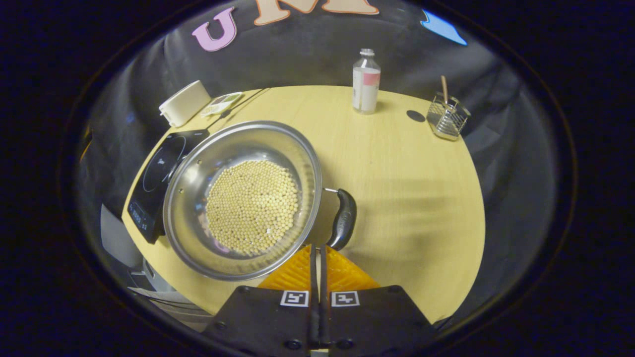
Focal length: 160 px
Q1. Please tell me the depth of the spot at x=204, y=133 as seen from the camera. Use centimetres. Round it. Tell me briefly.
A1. The camera sees the spot at x=204, y=133 at a depth of 27 centimetres.

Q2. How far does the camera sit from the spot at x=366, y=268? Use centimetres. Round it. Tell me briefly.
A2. The range from the camera to the spot at x=366, y=268 is 18 centimetres.

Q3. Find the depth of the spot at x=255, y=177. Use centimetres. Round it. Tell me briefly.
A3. Looking through the camera, the spot at x=255, y=177 is about 25 centimetres away.

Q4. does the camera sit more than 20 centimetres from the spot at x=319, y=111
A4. Yes.

